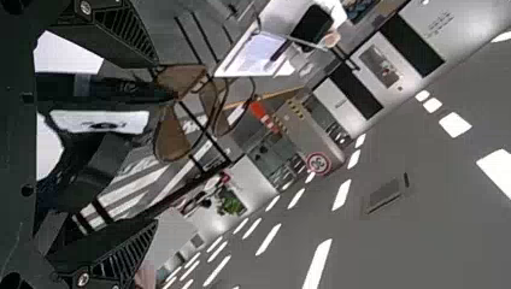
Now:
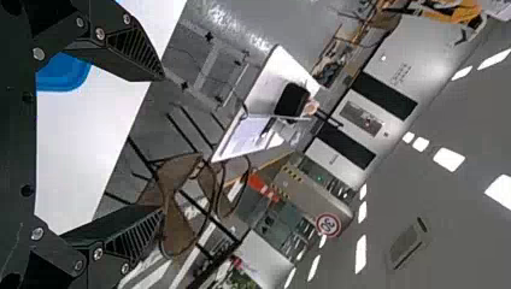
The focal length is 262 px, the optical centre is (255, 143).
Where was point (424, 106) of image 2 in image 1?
[451, 66]
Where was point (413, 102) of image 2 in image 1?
[440, 60]
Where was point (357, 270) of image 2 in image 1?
[334, 208]
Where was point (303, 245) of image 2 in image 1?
[291, 177]
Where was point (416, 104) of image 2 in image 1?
[443, 62]
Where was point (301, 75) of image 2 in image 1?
[330, 0]
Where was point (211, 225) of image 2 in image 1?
[208, 143]
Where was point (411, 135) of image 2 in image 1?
[426, 94]
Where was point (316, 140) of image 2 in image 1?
[328, 80]
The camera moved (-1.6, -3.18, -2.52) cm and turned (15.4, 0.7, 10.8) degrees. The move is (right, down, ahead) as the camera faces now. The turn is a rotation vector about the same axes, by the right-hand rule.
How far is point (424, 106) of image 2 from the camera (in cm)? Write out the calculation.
In image 1: (451, 66)
Lens distortion: small
Without the rotation = (451, 66) rotated by (-15.4, -0.7, -10.8) degrees = (425, 106)
Parallax in x = 425 - 424 = 1 px, too small to triangulate
Depth: about 853.5 cm
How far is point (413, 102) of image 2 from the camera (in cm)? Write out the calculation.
In image 1: (440, 60)
Lens distortion: small
Without the rotation = (440, 60) rotated by (-15.4, -0.7, -10.8) degrees = (413, 103)
Parallax in y = 103 - 102 = 1 px, too small to triangulate
Depth: about 868.2 cm
